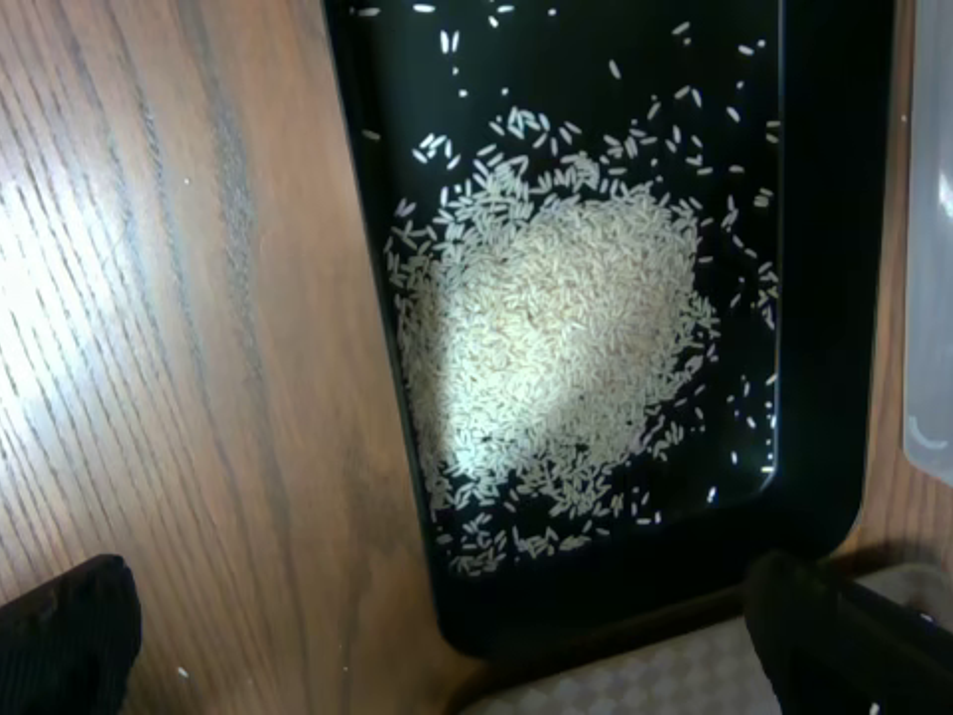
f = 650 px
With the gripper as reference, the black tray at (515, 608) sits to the right.
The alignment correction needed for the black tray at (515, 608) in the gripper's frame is 3 cm to the right and 15 cm down.
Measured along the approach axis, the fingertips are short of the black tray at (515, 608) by 13 cm.
